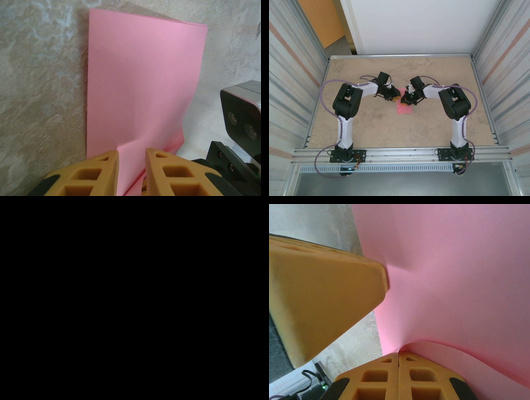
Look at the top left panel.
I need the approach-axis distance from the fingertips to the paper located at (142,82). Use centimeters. It's 1.0 cm.
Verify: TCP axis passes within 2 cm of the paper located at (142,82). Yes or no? No.
